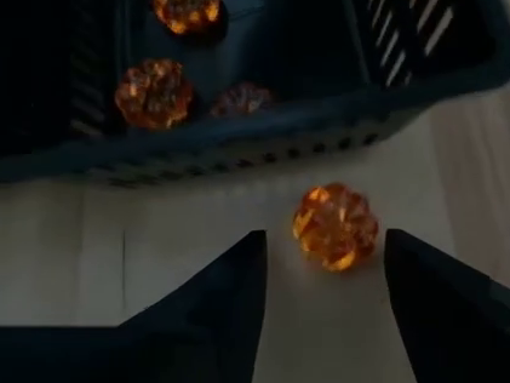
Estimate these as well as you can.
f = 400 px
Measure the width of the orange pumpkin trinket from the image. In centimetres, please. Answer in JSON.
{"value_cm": 2.2}
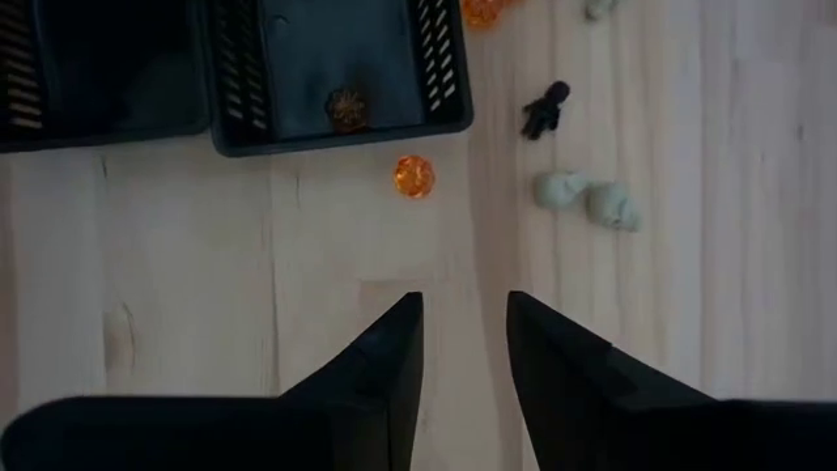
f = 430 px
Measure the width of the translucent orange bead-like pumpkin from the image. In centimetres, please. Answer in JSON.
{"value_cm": 2.2}
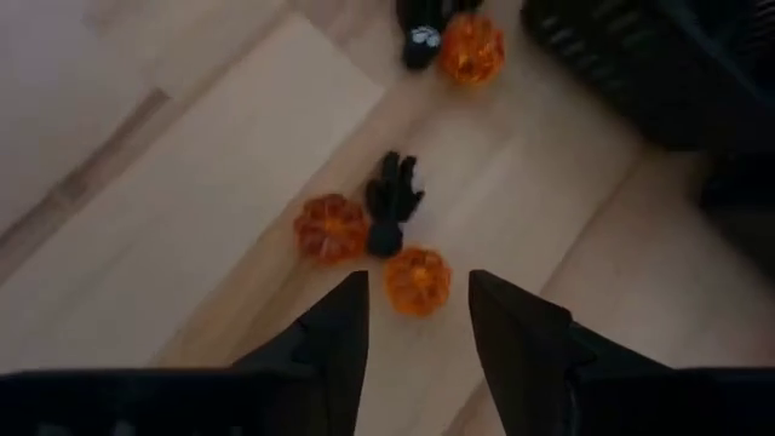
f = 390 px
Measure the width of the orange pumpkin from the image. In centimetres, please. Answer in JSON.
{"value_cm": 2.3}
